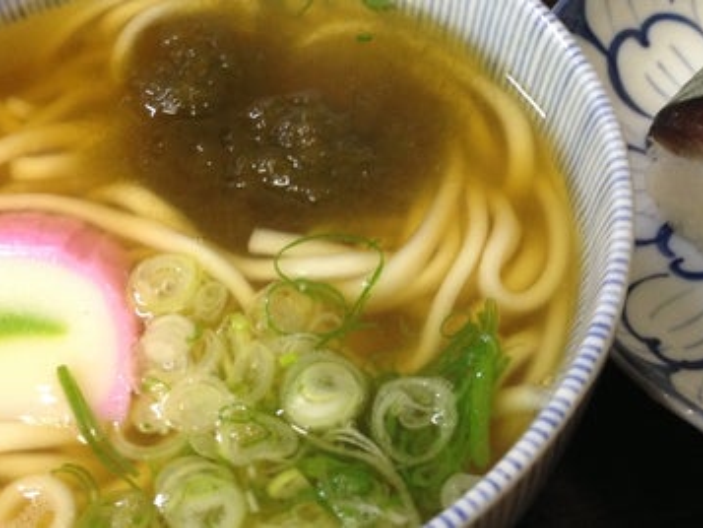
<question>What is the maximum extent of the sliced green onion seen at [91, 426] (cm)?</question>
<answer>2.2</answer>
